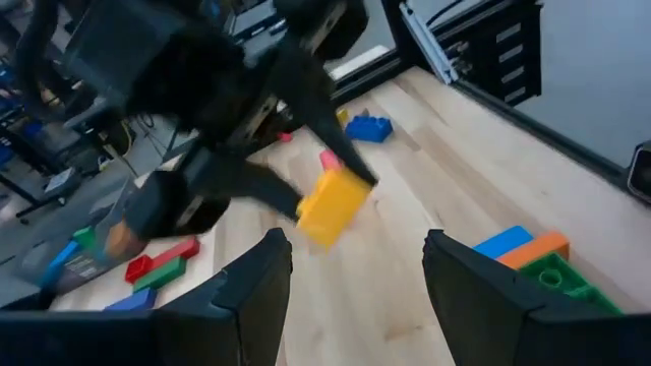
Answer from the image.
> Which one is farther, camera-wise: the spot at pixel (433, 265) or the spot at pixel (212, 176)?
the spot at pixel (212, 176)
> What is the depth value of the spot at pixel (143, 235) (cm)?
18.6 cm
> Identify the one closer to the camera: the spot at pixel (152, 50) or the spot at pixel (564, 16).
the spot at pixel (152, 50)
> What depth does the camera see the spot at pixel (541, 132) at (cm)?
35.1 cm
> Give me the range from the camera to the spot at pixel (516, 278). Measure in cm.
7.1 cm
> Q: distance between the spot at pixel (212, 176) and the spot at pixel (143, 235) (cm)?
5.4 cm
